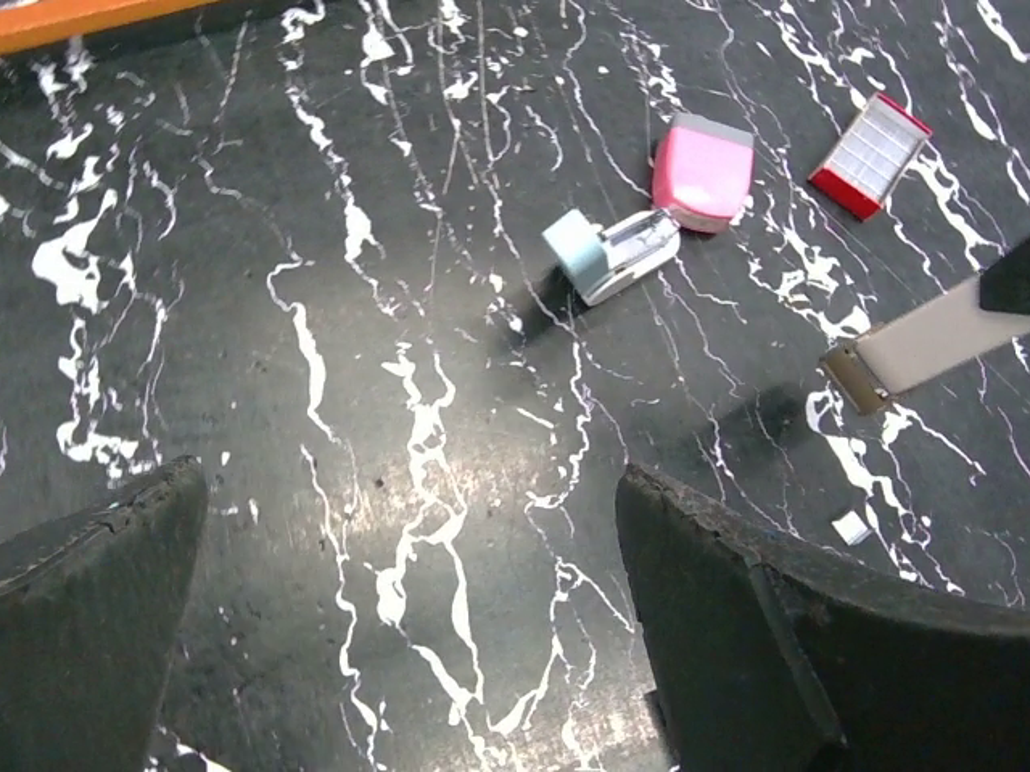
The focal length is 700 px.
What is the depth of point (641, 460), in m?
0.303
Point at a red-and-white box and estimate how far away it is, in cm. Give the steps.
Position in the image: (885, 137)
Edge pixels: (842, 135), (899, 177)
Apparent size = sqrt((899 - 842)^2 + (177 - 135)^2) = 71 px
True size ≈ 3.8 cm
Depth = focal length * true size / apparent size = 700 * 3.8 / 71 = 37.5 cm
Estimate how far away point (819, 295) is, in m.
0.344
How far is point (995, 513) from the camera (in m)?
0.318
